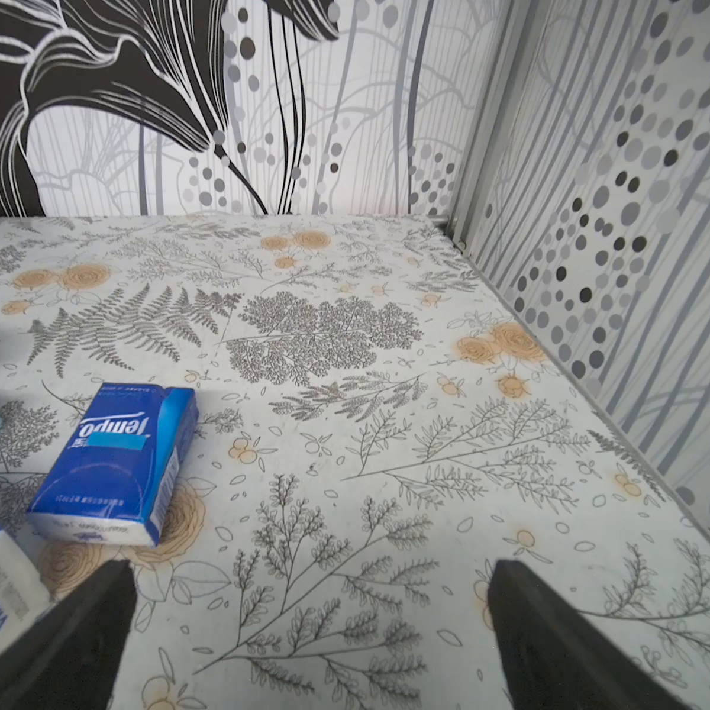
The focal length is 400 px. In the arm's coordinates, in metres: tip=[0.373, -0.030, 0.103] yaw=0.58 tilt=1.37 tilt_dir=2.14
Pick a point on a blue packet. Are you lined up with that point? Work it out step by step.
Blue packet: at (102, 499)
Where the gripper would land if lowered straight down: (300, 696)
Gap right in the image: about -0.088 m
Gap up in the image: about 0.054 m
Image right, in the arm's axes = (cos(yaw), sin(yaw)) = (cos(0.58), sin(0.58)) = (0.836, 0.548)
Image up, in the arm's axes = (-sin(yaw), cos(yaw)) = (-0.548, 0.836)
Move = gap right * image right + gap up * image up = -0.088 * (0.836, 0.548) + 0.054 * (-0.548, 0.836) = (-0.103, -0.003) m
Goal = tip + move = (0.373, -0.030) + (-0.103, -0.003) = (0.270, -0.033) m
Length of the move = sqrt((-0.103)^2 + (-0.003)^2) = 0.103 m
Lined up (within 0.02 m)? 0.103 >= 0.02, so no
